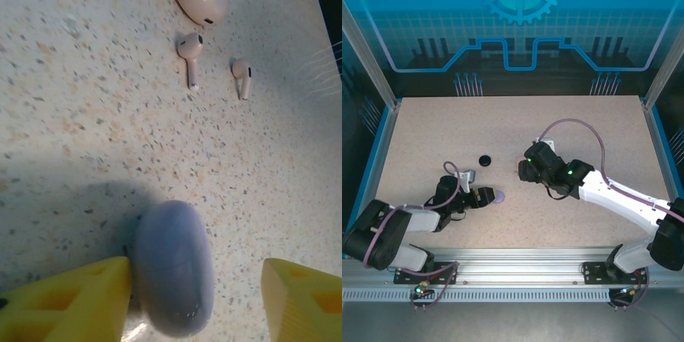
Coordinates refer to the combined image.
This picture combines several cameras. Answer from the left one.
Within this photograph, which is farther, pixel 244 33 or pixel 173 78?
pixel 244 33

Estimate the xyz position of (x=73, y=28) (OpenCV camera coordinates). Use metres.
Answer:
(-0.041, -0.059, 0.118)

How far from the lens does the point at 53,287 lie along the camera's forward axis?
0.071 metres

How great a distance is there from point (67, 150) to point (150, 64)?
70 millimetres

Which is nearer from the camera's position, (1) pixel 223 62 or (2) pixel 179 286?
(2) pixel 179 286

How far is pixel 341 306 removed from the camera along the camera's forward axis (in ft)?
0.215

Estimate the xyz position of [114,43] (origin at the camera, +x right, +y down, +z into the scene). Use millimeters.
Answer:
(-27, -60, 133)

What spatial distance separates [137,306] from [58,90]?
8.9 cm

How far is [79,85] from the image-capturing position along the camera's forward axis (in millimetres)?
114

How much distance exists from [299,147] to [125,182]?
0.230 m

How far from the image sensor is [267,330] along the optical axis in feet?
0.557

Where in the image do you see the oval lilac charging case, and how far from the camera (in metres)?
[172, 274], 0.088 metres

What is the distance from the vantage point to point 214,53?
0.201 m

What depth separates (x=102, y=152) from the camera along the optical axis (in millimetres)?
115

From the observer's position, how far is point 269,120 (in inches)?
9.65

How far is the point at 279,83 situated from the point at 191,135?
180 millimetres

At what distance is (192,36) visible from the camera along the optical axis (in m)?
0.160

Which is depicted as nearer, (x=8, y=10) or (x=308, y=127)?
(x=8, y=10)
